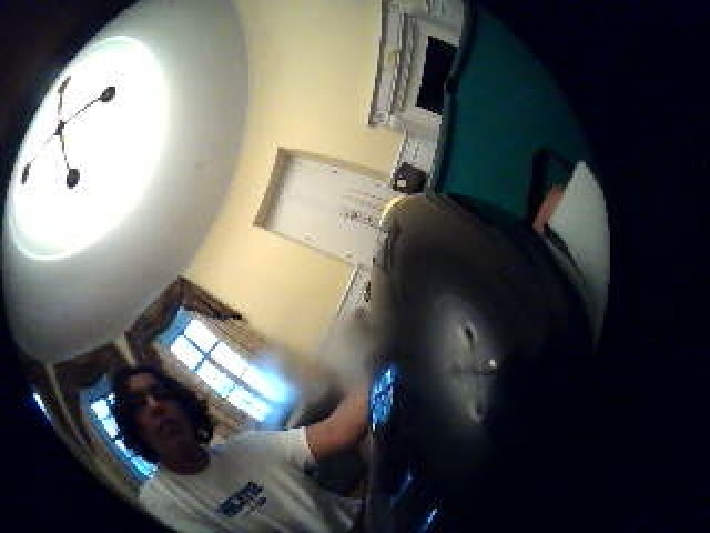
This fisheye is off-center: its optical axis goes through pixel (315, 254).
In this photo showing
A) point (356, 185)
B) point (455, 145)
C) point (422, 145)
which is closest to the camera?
point (455, 145)

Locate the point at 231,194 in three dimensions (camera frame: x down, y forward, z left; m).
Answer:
(-1.232, 3.171, 1.695)

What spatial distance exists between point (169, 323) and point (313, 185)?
3.319m

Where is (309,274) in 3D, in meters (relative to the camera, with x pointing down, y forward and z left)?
(0.287, 2.502, 0.083)

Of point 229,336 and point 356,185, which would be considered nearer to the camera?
point 229,336

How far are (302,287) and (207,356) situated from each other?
214.9 centimetres

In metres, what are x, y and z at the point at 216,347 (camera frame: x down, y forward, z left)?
(1.613, 2.476, 1.711)

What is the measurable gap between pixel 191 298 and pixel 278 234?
1838 mm

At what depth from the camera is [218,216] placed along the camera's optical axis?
323.6 centimetres

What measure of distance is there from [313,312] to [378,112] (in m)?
2.921

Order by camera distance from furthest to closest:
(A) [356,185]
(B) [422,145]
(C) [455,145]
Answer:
(A) [356,185] > (B) [422,145] > (C) [455,145]

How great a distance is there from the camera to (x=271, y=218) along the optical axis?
3.136m

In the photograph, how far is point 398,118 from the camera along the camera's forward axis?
179.0 cm

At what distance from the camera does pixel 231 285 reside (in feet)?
8.500

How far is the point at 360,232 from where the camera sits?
268.8cm

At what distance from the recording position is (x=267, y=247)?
2762mm

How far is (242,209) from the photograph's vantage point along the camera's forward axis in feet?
10.032

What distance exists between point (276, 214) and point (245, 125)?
74.98 inches

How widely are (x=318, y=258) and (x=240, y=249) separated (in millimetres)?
1365

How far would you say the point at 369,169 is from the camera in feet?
7.683

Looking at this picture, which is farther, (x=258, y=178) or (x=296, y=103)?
(x=258, y=178)

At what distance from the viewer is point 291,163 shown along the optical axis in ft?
10.067

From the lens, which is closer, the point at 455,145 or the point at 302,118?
the point at 455,145
